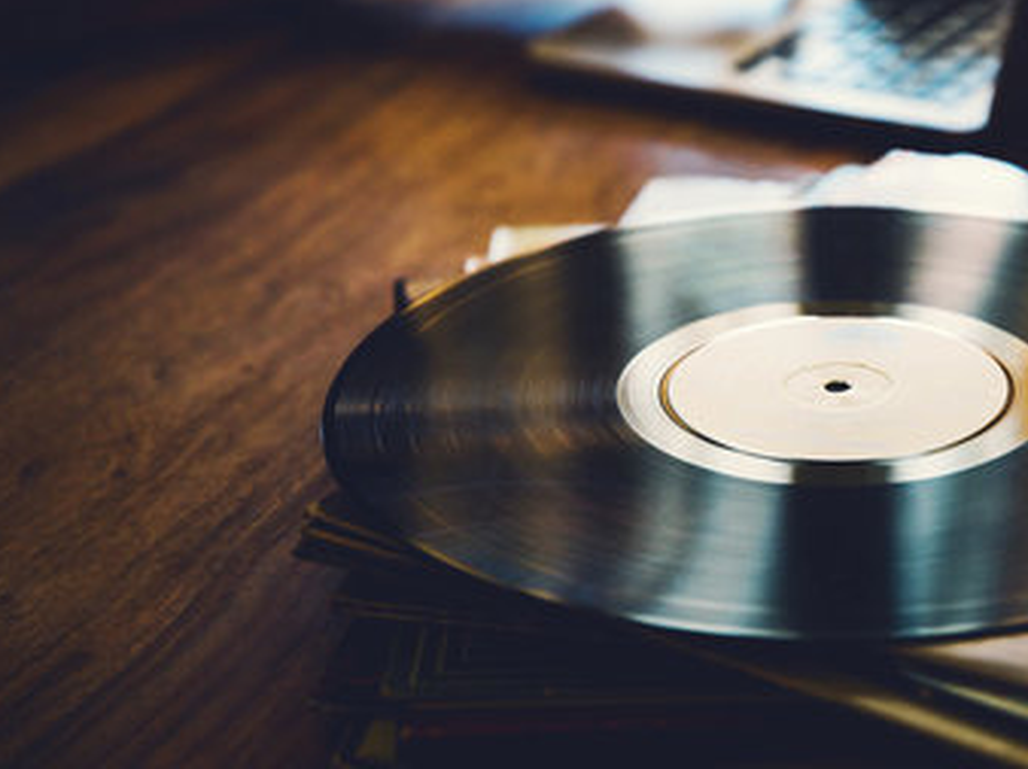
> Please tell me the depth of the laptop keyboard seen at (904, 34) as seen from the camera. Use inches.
40.5
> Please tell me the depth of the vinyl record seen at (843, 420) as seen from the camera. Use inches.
28.0
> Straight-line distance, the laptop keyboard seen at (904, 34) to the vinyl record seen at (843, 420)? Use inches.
13.7
